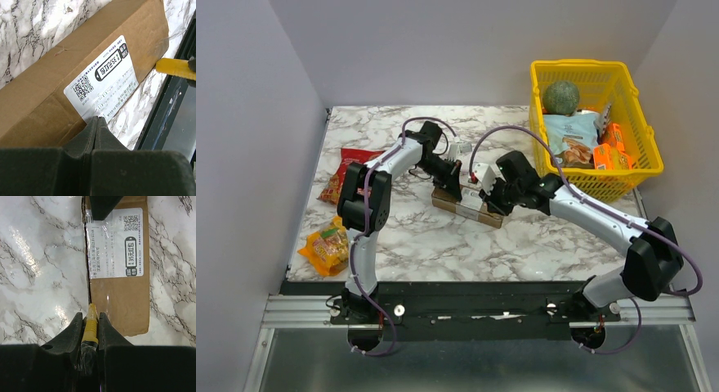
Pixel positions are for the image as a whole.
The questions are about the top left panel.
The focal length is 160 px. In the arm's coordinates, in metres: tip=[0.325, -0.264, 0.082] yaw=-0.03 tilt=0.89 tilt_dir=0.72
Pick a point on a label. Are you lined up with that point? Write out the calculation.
Label: pixel (107, 78)
Going straight down, the gripper lands at: (60, 101)
Error right in the image ≈ 0.011 m
Error up in the image ≈ 0.038 m
Image right, in the arm's axes = (cos(yaw), sin(yaw)) = (cos(-0.03), sin(-0.03)) = (1.000, -0.030)
Image up, in the arm's axes = (-sin(yaw), cos(yaw)) = (0.030, 1.000)
Move = error right × image right + error up × image up = 0.011 × (1.000, -0.030) + 0.038 × (0.030, 1.000) = (0.012, 0.038) m
Target = tip + move = (0.325, -0.264) + (0.012, 0.038) = (0.337, -0.226) m
Distance to move = √(0.012² + 0.038²) = 0.040 m
Lined up (within 0.02 m)? 0.040 ≥ 0.02, so no
